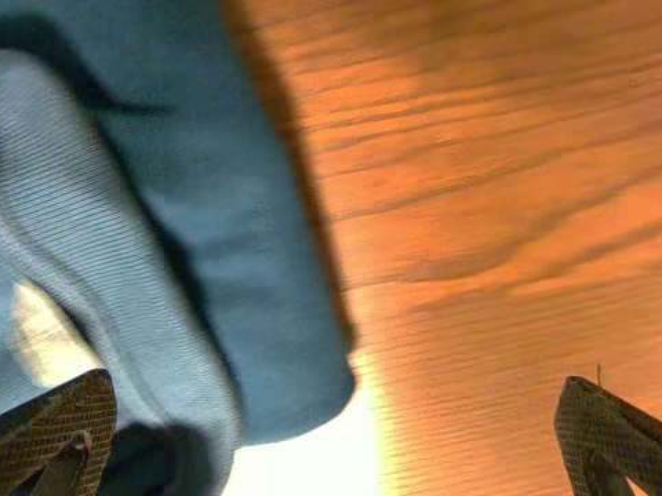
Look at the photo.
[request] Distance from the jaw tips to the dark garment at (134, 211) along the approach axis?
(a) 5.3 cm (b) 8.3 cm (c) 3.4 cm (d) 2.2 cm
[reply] (a) 5.3 cm
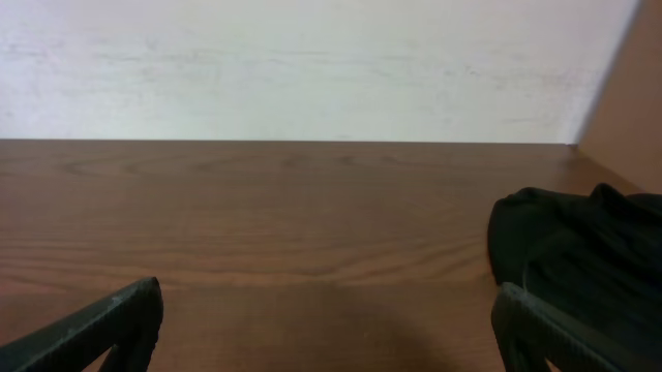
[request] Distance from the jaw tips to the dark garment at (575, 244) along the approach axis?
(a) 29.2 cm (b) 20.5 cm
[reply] (b) 20.5 cm
